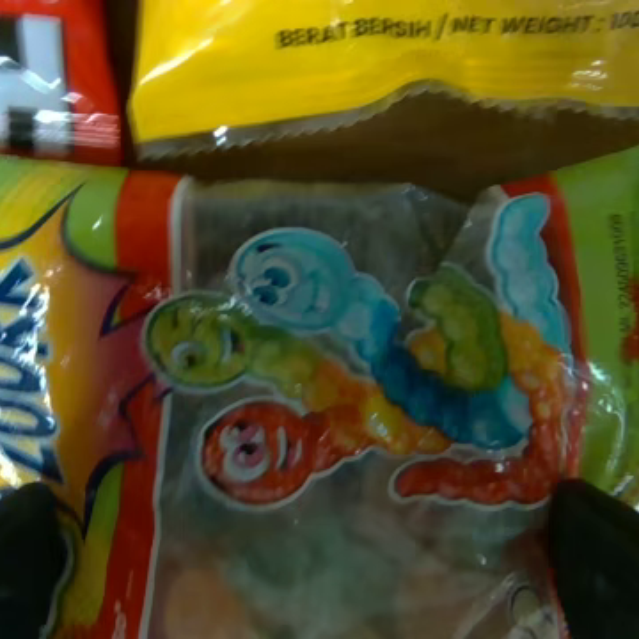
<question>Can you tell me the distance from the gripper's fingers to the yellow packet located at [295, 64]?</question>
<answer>75 mm</answer>
